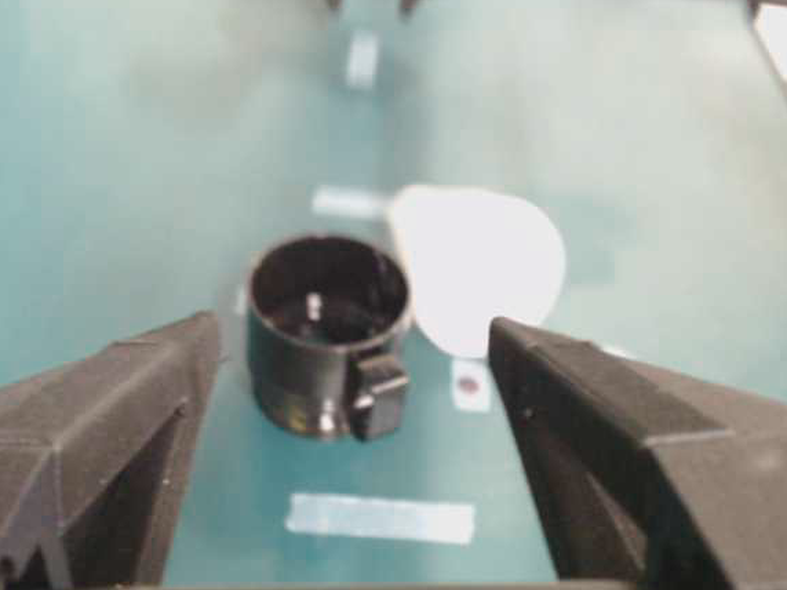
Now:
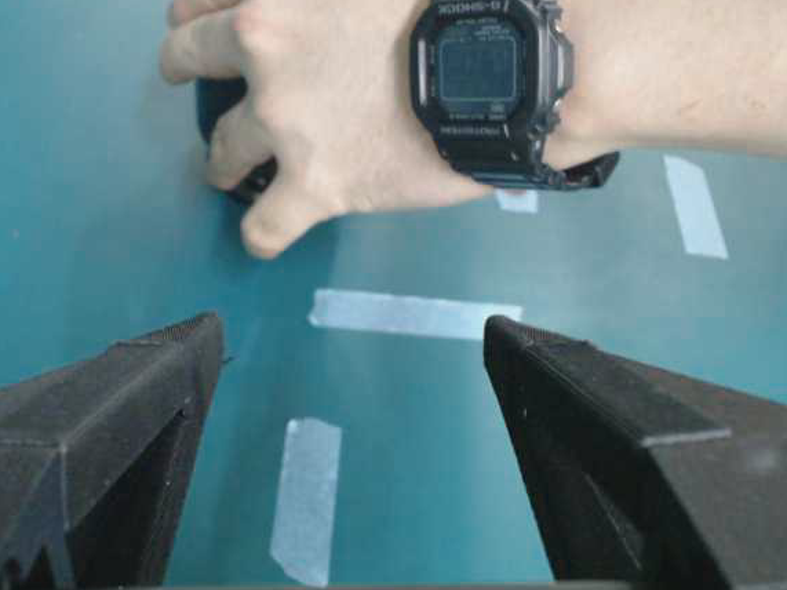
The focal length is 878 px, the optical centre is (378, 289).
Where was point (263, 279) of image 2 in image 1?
[247, 485]
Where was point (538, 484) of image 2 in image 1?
on the gripper
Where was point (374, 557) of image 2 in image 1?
out of view
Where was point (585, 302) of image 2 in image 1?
[528, 500]
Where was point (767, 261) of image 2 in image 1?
hidden
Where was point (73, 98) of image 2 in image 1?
[80, 307]
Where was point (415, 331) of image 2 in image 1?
[379, 533]
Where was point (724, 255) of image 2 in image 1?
hidden
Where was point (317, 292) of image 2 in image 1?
[293, 497]
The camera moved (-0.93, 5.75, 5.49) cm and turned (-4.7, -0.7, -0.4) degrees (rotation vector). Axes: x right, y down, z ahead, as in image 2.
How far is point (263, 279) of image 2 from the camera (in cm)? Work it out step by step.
Same point in image 1: (247, 485)
Lens distortion: small
Without the rotation = (247, 485) rotated by (4.7, 0.7, 0.4) degrees = (259, 409)
Disparity in y = 409 - 279 = 130 px
Pixels from centre = 409 - 289 = 120 px
Depth = (focal length × move down - pixels from centre × move ahead) / disparity = (878 × 5.75 - 120 × 5.49) / 130 = (5048.5 - 658.8) / 130 = 4389.7 / 130 = 33.8 cm
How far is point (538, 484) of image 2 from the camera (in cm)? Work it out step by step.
Same point in image 1: it moves with the camera, so can't triangulate
Depth ≈ 13.5 cm
